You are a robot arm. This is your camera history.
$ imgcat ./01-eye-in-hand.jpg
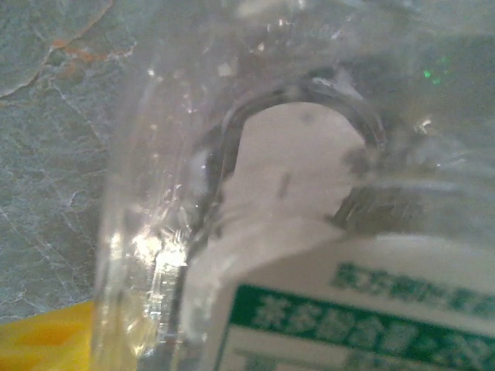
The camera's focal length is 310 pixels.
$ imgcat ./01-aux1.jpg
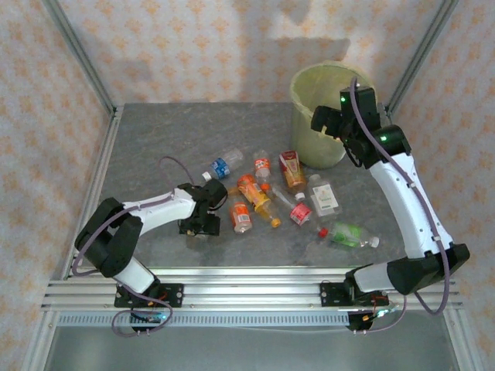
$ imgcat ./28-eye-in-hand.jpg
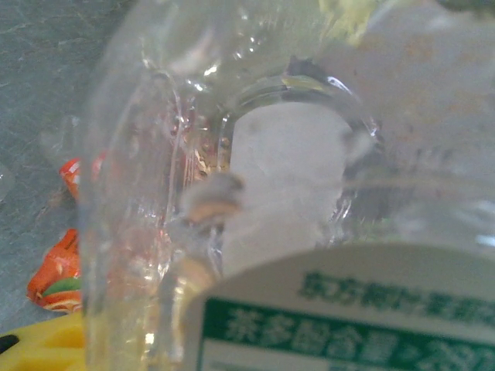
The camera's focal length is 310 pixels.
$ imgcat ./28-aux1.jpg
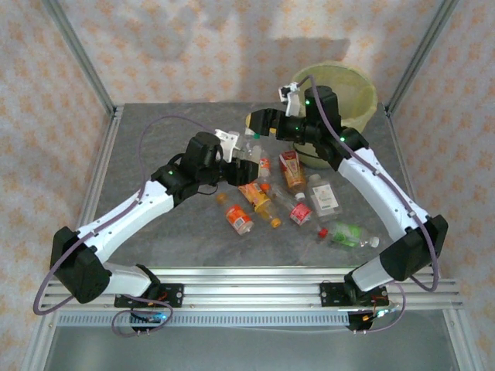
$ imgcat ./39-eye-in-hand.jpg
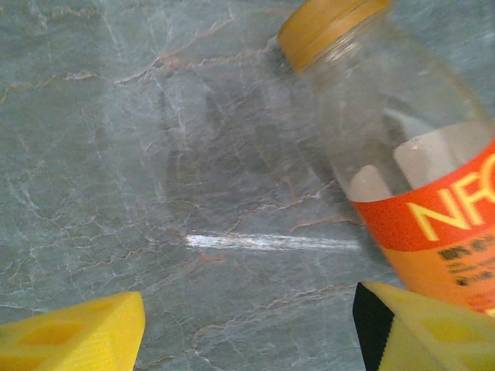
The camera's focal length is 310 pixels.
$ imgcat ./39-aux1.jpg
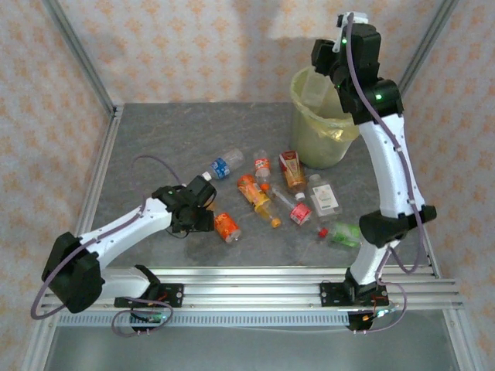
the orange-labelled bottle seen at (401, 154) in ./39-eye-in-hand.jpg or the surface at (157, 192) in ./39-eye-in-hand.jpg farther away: the surface at (157, 192) in ./39-eye-in-hand.jpg
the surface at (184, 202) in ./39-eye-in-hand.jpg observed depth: 158 mm
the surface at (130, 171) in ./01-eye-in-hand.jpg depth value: 95 mm
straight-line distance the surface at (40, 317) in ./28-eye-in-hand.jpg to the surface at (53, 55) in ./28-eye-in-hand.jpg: 297 mm
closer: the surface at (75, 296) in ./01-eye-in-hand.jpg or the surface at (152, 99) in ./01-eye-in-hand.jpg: the surface at (152, 99) in ./01-eye-in-hand.jpg
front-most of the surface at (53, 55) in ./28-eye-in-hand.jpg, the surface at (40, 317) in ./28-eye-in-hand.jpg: the surface at (40, 317) in ./28-eye-in-hand.jpg
